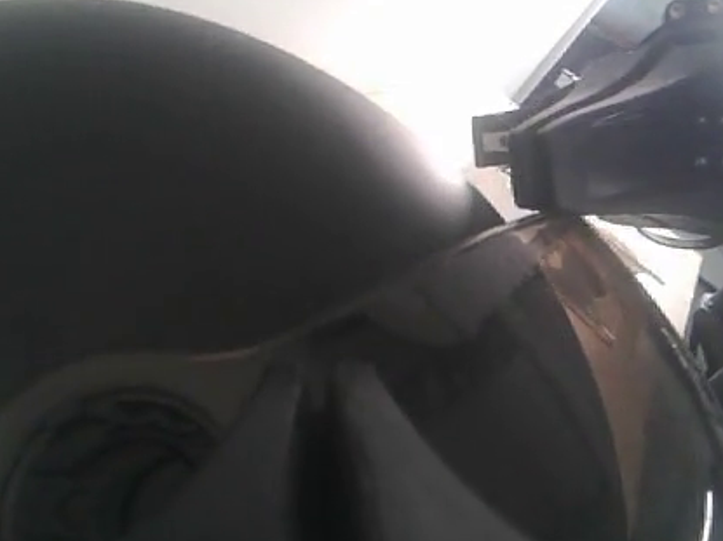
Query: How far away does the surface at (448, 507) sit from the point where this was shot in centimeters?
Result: Around 8.0 cm
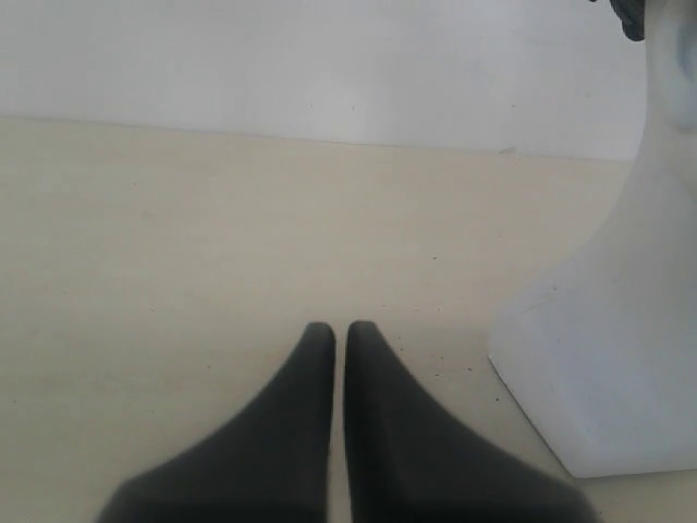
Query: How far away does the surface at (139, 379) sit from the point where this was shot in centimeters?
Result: Around 33.0 cm
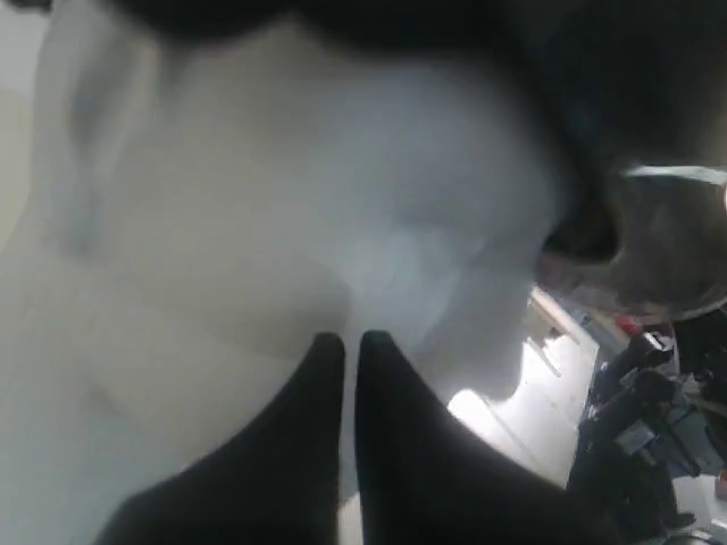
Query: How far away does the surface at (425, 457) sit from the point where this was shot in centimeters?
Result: Around 7.0 cm
